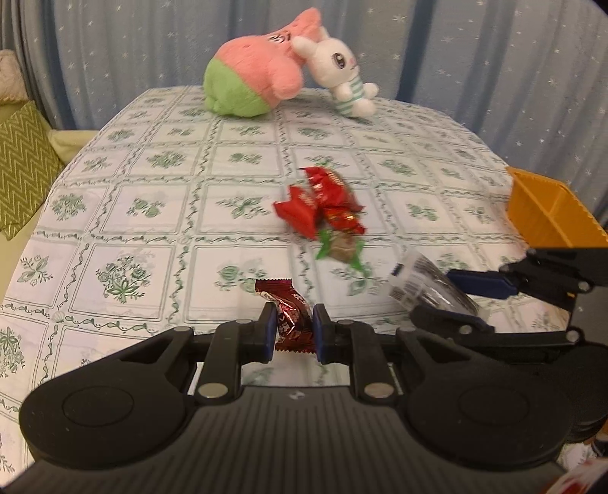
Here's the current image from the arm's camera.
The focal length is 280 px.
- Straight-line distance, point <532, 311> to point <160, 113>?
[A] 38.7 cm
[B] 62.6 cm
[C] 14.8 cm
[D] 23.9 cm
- [B]
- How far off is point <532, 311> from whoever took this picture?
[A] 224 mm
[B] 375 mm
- [A]
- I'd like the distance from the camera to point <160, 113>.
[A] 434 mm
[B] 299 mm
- [A]
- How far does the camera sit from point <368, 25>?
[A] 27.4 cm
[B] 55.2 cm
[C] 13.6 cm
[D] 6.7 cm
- [B]
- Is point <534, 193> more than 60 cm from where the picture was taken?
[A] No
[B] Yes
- [A]
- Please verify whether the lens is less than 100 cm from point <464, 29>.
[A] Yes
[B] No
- [A]
